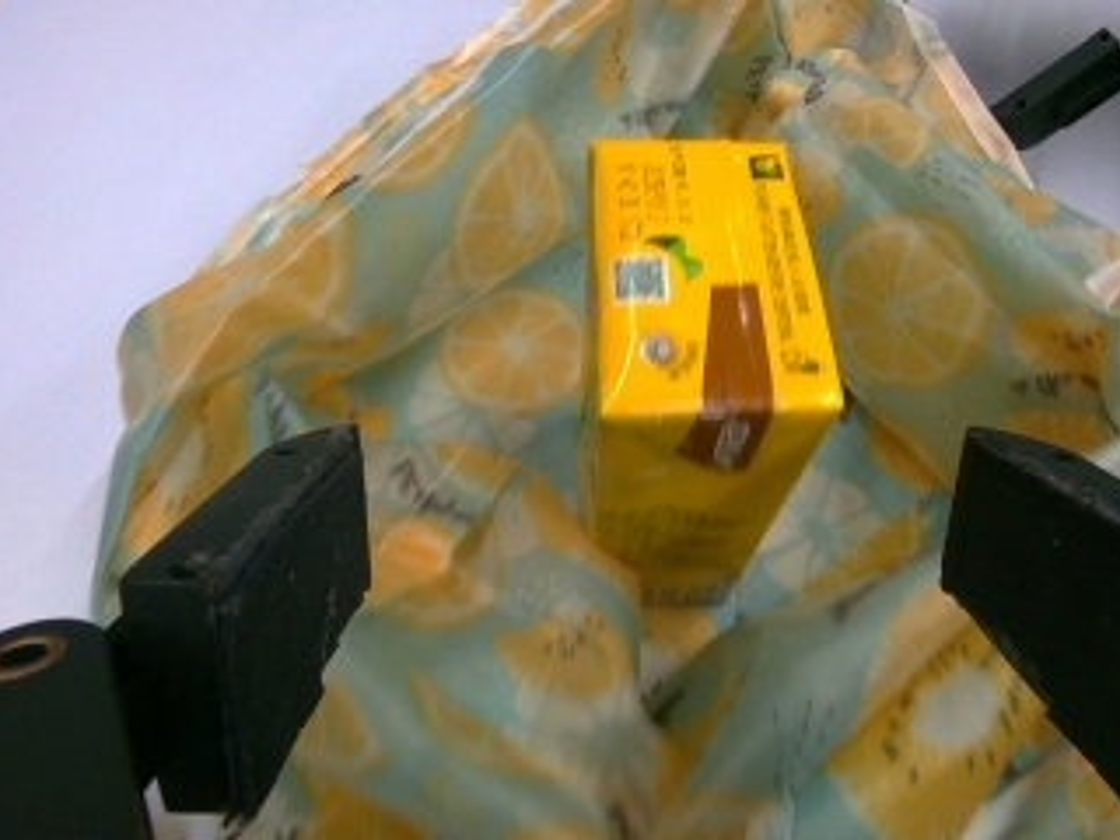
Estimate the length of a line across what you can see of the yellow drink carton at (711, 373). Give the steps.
True size ≈ 4.0 cm
Edges: (590, 368), (838, 379)
Size in the image = √((838 - 590)² + (379 - 368)²) = 248 px
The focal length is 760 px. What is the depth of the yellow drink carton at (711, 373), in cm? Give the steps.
Distance from the camera = focal length × true size / size in the image = 760 × 4.0 / 248 = 12.3 cm
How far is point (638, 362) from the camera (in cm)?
12.4
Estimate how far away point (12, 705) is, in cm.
5.5
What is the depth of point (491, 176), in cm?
18.2
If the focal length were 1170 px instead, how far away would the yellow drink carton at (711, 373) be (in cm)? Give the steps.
Distance from the camera = focal length × true size / size in the image = 1170 × 4.0 / 248 = 18.9 cm
